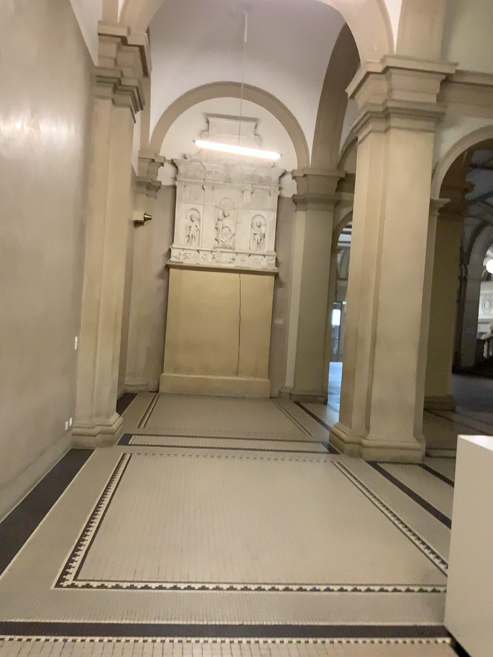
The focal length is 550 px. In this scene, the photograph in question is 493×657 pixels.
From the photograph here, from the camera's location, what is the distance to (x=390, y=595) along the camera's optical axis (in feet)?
10.2

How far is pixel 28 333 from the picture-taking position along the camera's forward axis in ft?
13.5

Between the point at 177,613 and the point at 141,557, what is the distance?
2.24 ft

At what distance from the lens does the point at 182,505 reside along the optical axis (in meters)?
4.34

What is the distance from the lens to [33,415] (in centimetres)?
441

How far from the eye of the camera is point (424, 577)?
337 cm

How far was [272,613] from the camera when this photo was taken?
2.83 m

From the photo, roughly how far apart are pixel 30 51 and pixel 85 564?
346 centimetres

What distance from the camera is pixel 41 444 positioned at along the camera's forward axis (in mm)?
4723

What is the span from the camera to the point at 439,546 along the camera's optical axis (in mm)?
3875

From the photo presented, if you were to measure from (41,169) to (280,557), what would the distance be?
3250mm

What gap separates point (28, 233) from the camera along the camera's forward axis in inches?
155

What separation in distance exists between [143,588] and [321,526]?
5.12ft

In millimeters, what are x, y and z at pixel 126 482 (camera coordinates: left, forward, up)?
(1062, 4785, -1361)

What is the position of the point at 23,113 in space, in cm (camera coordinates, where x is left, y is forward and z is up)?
(152, 371, 145)

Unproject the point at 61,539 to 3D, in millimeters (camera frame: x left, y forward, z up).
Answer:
(1201, 3543, -1373)
